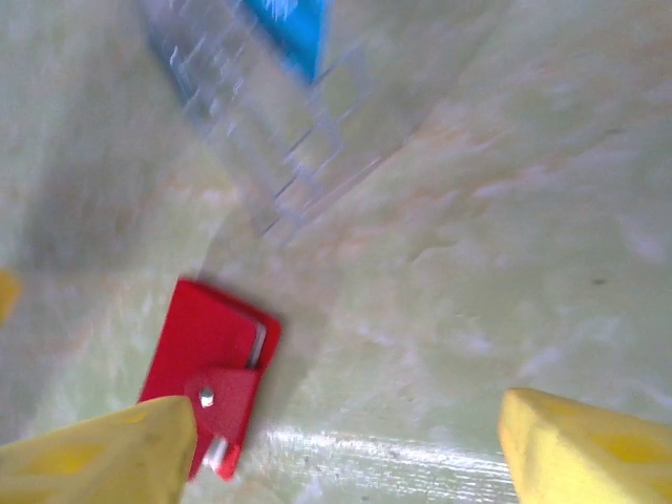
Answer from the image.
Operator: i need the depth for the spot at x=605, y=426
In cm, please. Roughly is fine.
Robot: 7 cm
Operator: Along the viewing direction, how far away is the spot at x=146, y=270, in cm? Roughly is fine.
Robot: 29 cm
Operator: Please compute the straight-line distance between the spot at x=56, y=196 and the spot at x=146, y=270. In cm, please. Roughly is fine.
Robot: 12 cm
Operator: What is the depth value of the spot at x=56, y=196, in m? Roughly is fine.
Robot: 0.33 m
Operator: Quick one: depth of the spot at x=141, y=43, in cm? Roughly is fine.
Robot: 31 cm
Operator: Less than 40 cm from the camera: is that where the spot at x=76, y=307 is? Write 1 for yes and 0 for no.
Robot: 1
